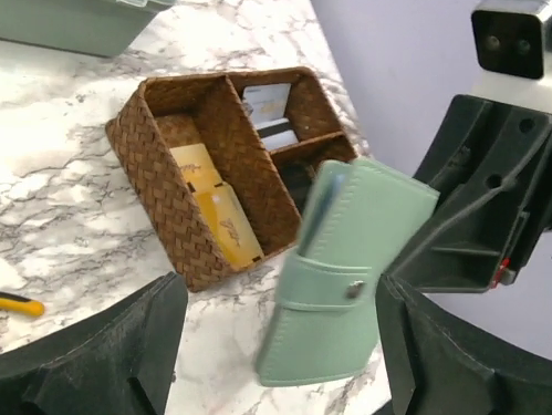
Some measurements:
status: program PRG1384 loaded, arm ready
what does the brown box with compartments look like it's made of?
it looks like it's made of a woven, wicker-like material.
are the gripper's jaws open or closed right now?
they look open
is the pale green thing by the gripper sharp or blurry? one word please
blurry
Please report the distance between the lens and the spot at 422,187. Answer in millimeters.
199 mm
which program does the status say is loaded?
the loaded program is PRG1384.
